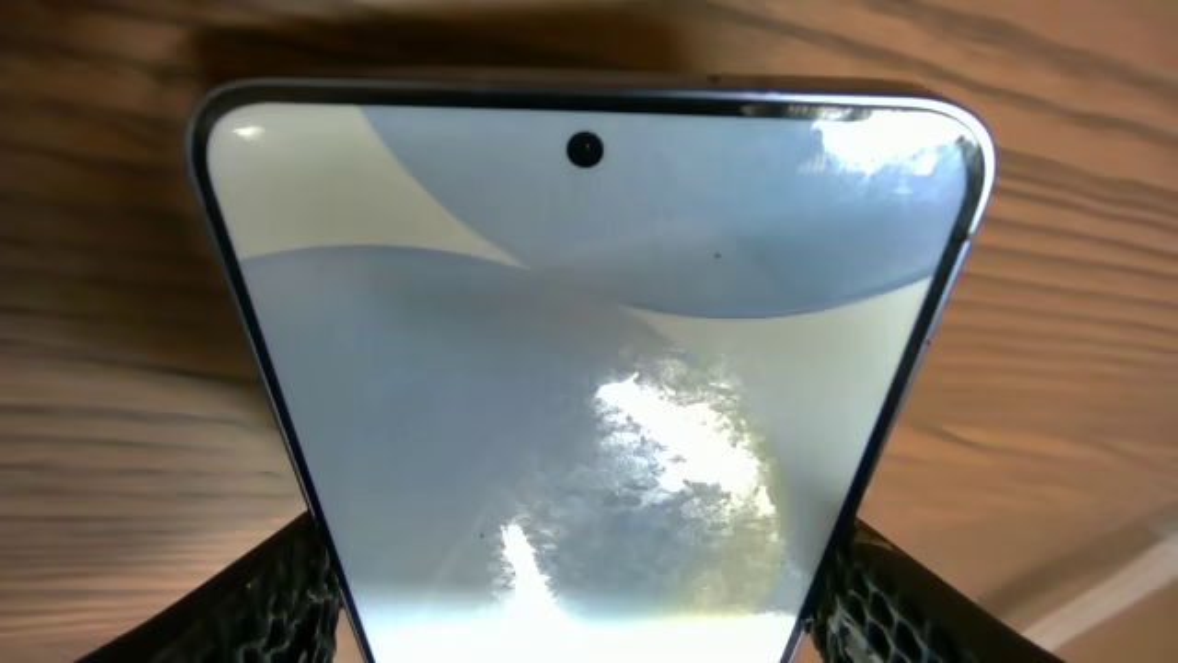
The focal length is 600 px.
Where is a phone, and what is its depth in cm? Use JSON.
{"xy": [591, 284], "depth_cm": 5.9}
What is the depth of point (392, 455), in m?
0.072
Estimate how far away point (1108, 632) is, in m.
0.641
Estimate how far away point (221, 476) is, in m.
0.099
